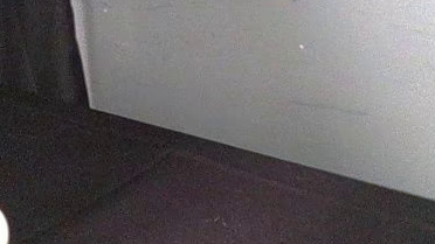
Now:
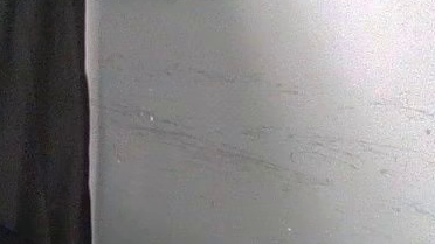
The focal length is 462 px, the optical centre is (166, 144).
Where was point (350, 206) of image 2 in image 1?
[371, 2]
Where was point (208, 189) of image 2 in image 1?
[207, 19]
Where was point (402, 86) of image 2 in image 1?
out of view
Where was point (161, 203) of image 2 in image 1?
[157, 48]
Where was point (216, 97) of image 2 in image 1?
out of view
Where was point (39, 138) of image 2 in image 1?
out of view
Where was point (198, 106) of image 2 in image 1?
out of view
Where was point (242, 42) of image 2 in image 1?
out of view
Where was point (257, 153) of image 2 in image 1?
out of view
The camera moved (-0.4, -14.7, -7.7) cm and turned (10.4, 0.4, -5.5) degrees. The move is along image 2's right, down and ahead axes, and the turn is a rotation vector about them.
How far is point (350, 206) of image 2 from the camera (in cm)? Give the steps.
In image 1: (371, 2)
Lens distortion: small
Corrected for the turn = (371, 2) rotated by (-10.4, -0.4, 5.5) degrees = (369, 109)
Disparity in y = 109 - 206 = -97 px
Pixels from centre = 109 - 144 = -35 px
Depth = (focal length * move down - pixels from centre * move ahead) / disparity = (462 * (-14.7) - (-35) * (-7.7)) / (-97) = (-6791.4 - 269.5) / (-97) = -7060.9 / (-97) = 72.8 cm
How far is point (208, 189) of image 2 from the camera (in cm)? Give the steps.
In image 1: (207, 19)
Lens distortion: small
Corrected for the turn = (207, 19) rotated by (-10.4, -0.4, 5.5) degrees = (210, 110)
Disparity in y = 110 - 189 = -79 px
Pixels from centre = 110 - 144 = -34 px
Depth = (focal length * move down - pixels from centre * move ahead) / disparity = (462 * (-14.7) - (-34) * (-7.7)) / (-79) = (-6791.4 - 261.8) / (-79) = -7053.2 / (-79) = 89.3 cm
